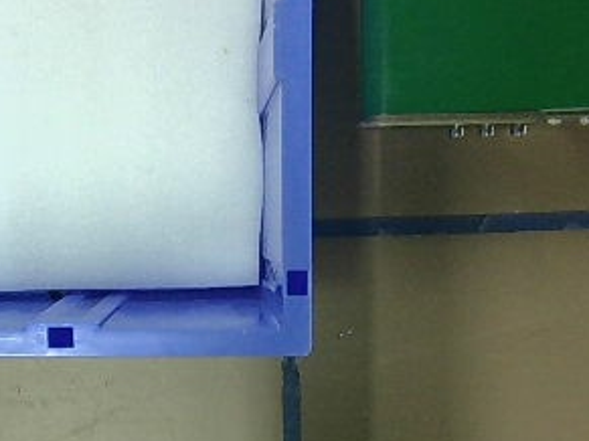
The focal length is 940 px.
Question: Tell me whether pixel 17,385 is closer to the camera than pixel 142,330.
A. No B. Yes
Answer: A.

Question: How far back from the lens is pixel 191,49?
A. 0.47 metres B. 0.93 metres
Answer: A.

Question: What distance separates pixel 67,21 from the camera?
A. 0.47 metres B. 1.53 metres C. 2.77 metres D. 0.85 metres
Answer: A.

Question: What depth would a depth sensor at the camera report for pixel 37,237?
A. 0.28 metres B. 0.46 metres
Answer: B.

